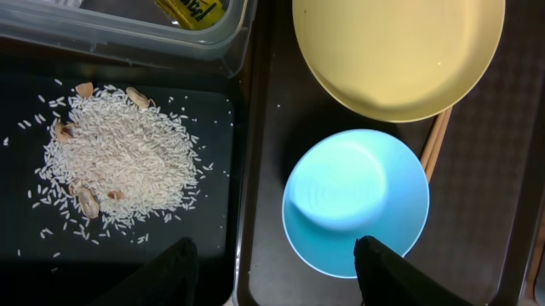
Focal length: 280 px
Q: how far from the light blue bowl at (x=355, y=204) are the gripper tips right now
Tell me briefly.
A: The fingertips are 18.4 centimetres from the light blue bowl at (x=355, y=204).
